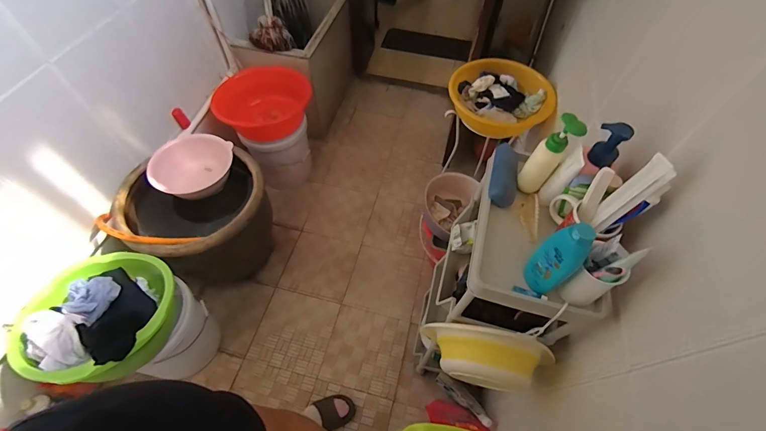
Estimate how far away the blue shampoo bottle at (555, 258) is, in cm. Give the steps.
Opposite edges: (591, 225), (529, 288)
Real size ≈ 14.9 cm
Size in pixels = √((591 − 529)² + (288 − 225)²) = 88 px
Focal length ≈ 340 px
Depth = focal length × real size / size in pixels = 340 × 14.9 / 88 = 57.6 cm
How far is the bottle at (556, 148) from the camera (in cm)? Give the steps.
Opposite edges: (578, 118), (519, 189)
Real size ≈ 18.7 cm
Size in pixels = √((578 − 519)² + (189 − 118)²) = 92 px
Depth = focal length × real size / size in pixels = 340 × 18.7 / 92 = 69.1 cm
